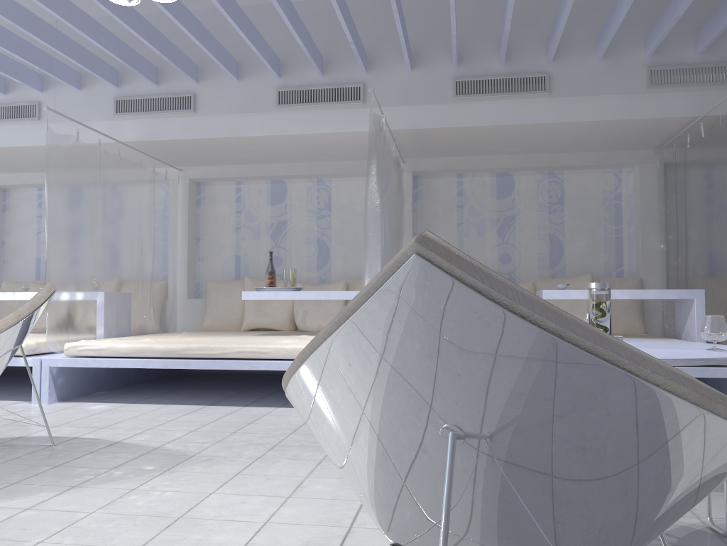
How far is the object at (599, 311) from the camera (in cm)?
186.6
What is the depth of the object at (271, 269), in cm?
499.1
